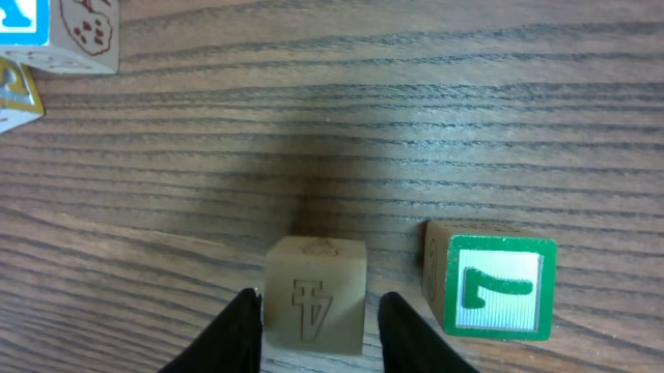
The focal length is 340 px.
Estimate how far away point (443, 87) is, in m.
0.124
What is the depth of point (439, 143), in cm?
12.5
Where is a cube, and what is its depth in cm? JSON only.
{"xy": [316, 264], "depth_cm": 8.8}
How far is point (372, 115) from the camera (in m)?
0.126
